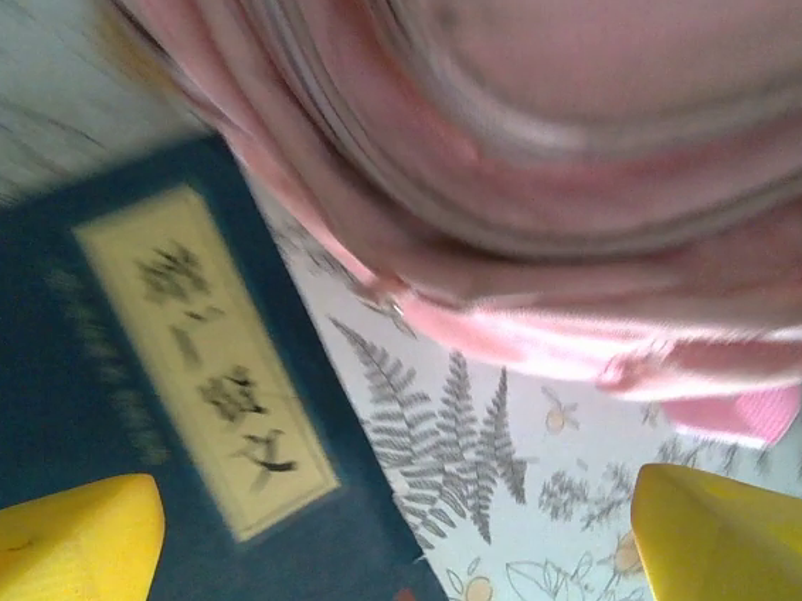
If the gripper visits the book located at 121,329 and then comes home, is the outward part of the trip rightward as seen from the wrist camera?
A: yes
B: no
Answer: B
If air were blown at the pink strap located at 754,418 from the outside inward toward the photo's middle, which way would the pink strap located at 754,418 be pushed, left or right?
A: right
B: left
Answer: B
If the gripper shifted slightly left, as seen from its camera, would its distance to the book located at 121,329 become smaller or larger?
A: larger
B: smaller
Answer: B
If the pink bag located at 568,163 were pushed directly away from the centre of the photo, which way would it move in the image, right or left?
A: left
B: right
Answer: B
